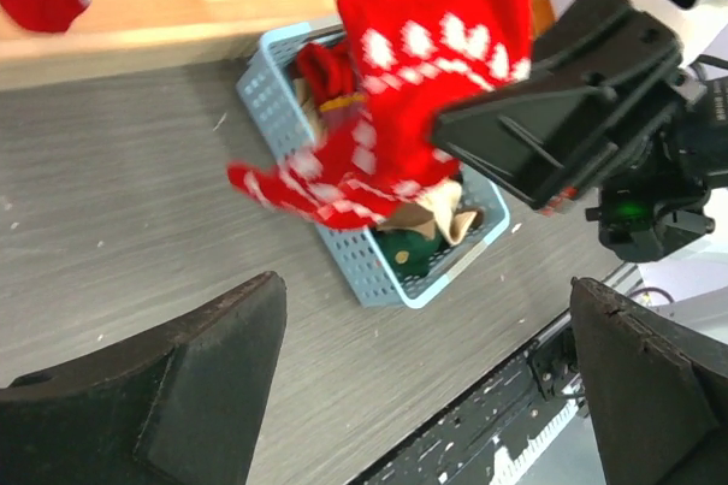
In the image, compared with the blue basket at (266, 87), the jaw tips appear lower.
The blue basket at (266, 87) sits 396 millimeters from the gripper's fingertips.
